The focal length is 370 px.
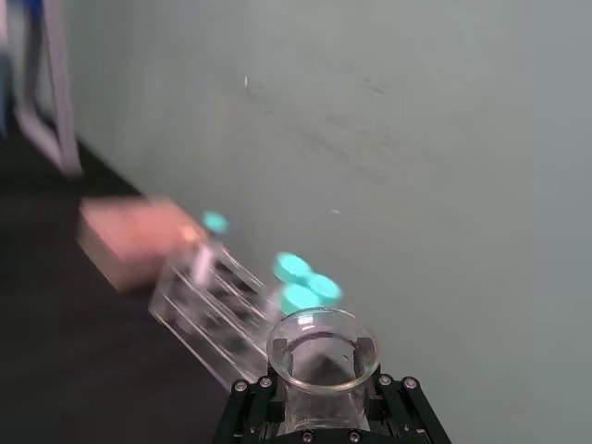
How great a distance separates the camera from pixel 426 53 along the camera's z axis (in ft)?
1.930

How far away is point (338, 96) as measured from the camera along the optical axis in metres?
0.681

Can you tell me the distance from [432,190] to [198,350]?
45.3 centimetres

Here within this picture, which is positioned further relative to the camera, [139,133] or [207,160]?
[139,133]

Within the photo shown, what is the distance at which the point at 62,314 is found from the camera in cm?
34.1

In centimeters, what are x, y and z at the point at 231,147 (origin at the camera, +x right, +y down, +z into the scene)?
(-14.6, -17.3, 83.7)

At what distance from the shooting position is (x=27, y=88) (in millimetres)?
592

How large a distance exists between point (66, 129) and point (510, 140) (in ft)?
2.180

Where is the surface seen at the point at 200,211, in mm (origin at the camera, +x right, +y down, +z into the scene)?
(-241, -29, 922)

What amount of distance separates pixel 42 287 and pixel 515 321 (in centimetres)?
64.8

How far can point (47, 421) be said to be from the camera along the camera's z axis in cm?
26.6

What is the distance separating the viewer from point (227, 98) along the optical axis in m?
0.824

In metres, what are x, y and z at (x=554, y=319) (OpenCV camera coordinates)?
(0.395, 0.147, 0.550)

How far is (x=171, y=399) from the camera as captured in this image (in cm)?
31.8

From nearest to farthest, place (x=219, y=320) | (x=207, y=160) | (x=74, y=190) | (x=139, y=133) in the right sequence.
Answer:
(x=219, y=320)
(x=74, y=190)
(x=207, y=160)
(x=139, y=133)

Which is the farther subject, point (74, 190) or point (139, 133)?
point (139, 133)

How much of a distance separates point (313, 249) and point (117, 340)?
46.6cm

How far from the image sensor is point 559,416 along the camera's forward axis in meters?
0.565

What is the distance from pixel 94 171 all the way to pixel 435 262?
588 mm

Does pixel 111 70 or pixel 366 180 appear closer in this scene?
pixel 366 180

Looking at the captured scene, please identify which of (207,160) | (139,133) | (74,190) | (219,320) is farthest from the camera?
(139,133)

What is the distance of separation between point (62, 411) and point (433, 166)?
57.9 cm

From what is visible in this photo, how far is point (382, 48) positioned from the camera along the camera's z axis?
24.60 inches
